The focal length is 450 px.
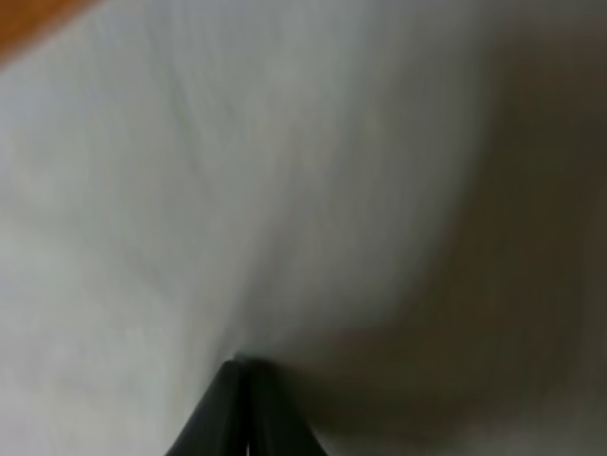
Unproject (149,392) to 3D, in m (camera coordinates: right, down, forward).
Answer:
(-0.038, 0.041, 0.109)

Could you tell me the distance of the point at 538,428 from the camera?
0.083 m

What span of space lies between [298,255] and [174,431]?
0.197 ft

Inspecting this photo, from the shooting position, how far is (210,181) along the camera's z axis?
87 millimetres

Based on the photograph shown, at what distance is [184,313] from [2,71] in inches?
2.76

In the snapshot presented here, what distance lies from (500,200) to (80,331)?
0.330 ft

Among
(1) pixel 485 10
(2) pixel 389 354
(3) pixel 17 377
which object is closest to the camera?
(1) pixel 485 10

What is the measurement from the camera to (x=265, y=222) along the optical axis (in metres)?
0.086

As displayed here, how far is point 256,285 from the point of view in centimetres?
9.1

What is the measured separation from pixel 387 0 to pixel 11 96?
0.085 meters

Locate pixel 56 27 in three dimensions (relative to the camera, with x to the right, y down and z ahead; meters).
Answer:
(-0.052, -0.042, 0.088)

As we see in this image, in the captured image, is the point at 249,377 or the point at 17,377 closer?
the point at 249,377

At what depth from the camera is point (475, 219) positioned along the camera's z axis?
7.6cm

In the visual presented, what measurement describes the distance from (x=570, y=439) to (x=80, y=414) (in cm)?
11.5

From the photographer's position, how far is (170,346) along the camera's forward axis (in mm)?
103

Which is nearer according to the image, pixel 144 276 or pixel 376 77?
pixel 376 77

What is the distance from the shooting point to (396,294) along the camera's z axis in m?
0.083

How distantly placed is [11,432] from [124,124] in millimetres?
113

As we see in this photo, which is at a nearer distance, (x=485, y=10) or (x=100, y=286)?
(x=485, y=10)

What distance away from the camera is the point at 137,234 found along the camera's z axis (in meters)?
0.097

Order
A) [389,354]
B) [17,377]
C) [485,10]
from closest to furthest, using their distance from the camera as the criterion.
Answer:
[485,10], [389,354], [17,377]

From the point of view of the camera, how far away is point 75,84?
9.0cm

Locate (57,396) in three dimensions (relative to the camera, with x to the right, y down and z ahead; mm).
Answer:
(-70, 48, 122)
